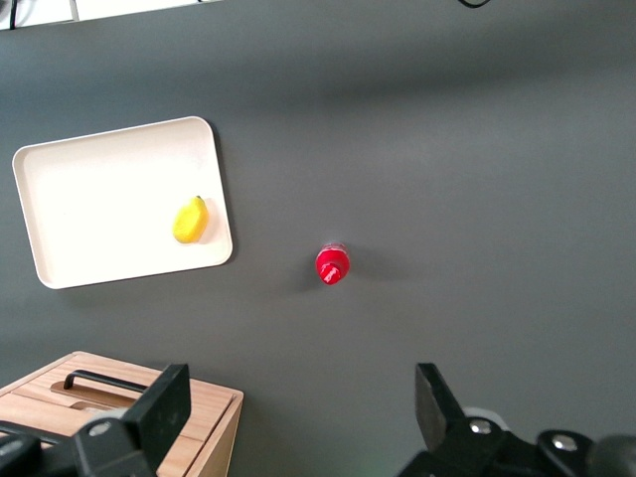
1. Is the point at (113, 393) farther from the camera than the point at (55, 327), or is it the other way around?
The point at (55, 327)
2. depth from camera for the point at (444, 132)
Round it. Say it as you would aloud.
Twenty-six inches
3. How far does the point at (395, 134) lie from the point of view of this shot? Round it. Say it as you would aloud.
Twenty-six inches
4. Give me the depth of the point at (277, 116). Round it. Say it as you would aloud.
Twenty-six inches
